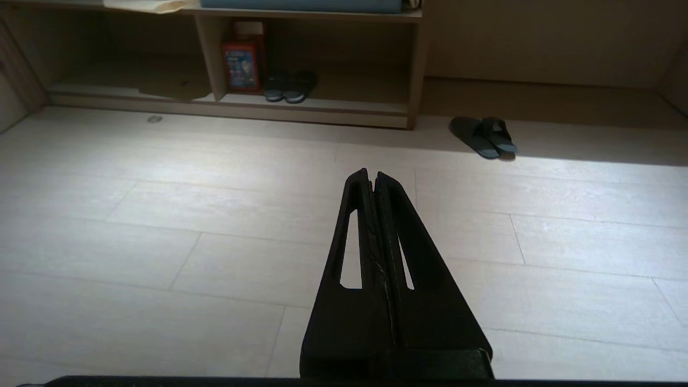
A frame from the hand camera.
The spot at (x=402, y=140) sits 1.36 meters from the camera.
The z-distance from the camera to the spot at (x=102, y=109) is 1.53 meters.
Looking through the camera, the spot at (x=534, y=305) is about 0.84 meters away.
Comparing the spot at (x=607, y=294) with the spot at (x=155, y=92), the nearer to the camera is the spot at (x=607, y=294).
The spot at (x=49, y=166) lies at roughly 1.24 meters from the camera.
